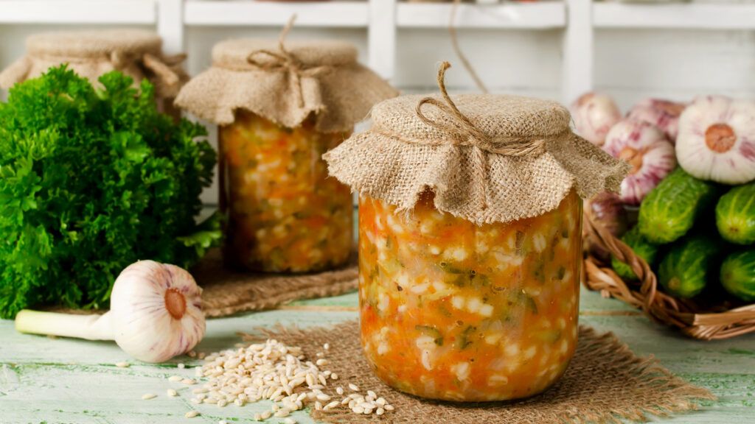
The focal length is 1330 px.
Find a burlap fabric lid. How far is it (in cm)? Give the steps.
Position in the image: (473, 156)
Edges: (328, 152), (625, 163)
Apparent size = √((625 - 328)² + (163 - 152)²) = 297 px
Physical size ≈ 12.3 cm
Distance from the camera = focal length × physical size / apparent size = 1330 × 12.3 / 297 = 55.1 cm
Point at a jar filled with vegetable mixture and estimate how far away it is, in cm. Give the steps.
Position in the image: (470, 242)
Edges: (447, 65), (468, 400)
Apparent size = √((468 - 447)² + (400 - 65)²) = 336 px
Physical size ≈ 14.2 cm
Distance from the camera = focal length × physical size / apparent size = 1330 × 14.2 / 336 = 56.2 cm
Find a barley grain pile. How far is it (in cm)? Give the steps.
Position in the image: (279, 382)
Edges: (169, 377), (391, 405)
Apparent size = √((391 - 169)² + (405 - 377)²) = 224 px
Physical size ≈ 10.2 cm
Distance from the camera = focal length × physical size / apparent size = 1330 × 10.2 / 224 = 60.6 cm
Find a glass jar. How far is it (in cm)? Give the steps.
Position in the image: (469, 299)
Edges: (360, 292), (577, 307)
Apparent size = √((577 - 360)² + (307 - 292)²) = 218 px
Physical size ≈ 9.3 cm
Distance from the camera = focal length × physical size / apparent size = 1330 × 9.3 / 218 = 56.7 cm
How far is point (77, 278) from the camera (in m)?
0.690
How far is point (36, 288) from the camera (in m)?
0.690
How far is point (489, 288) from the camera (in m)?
0.557
